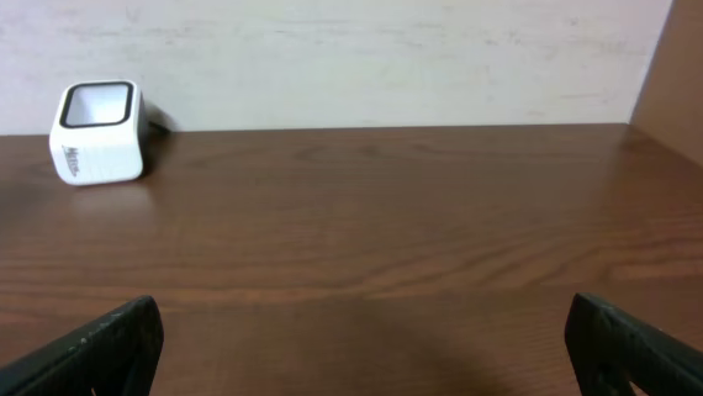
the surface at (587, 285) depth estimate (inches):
13.1
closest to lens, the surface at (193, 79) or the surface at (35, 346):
surface at (35, 346)
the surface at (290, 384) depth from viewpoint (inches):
10.2
